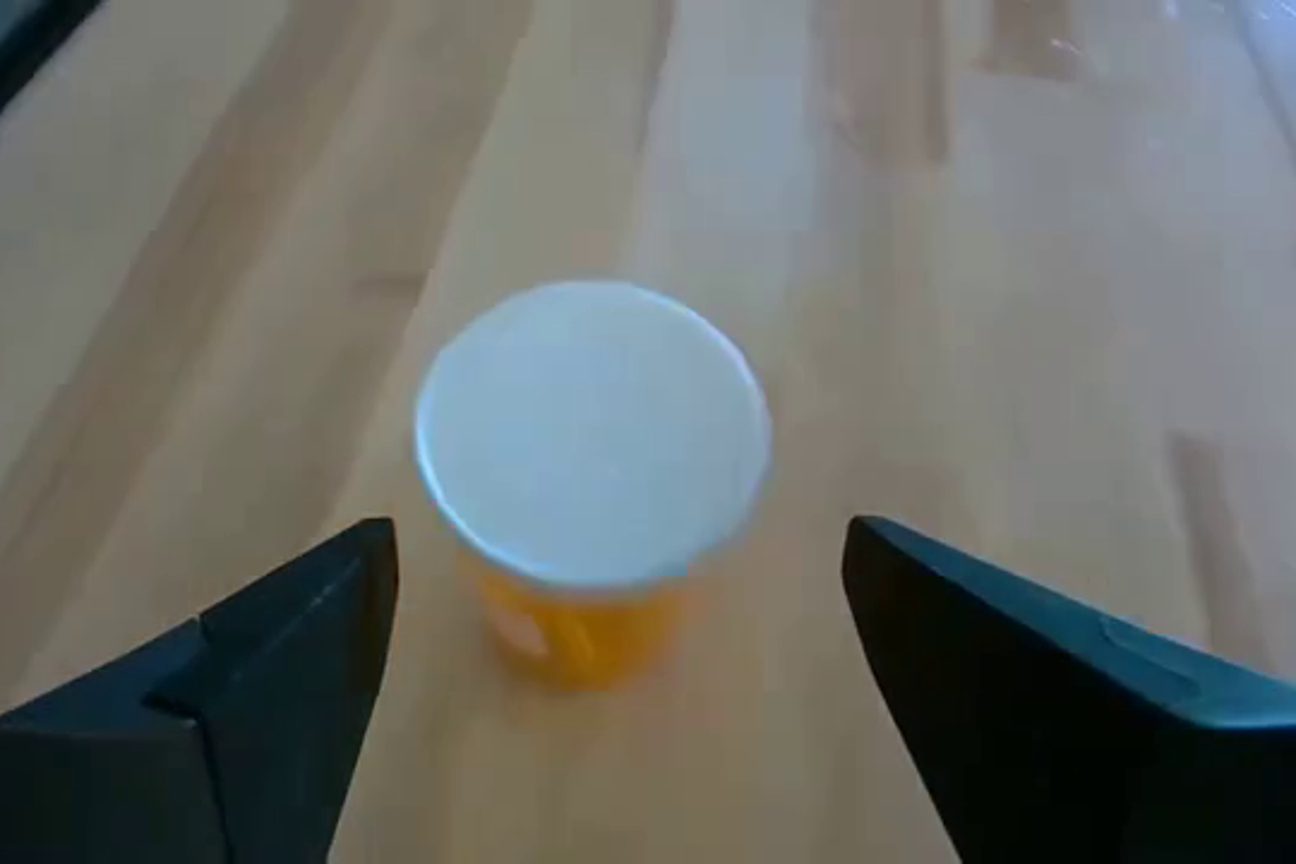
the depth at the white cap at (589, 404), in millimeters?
103 millimeters.

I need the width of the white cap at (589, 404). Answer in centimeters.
4.5 centimeters.

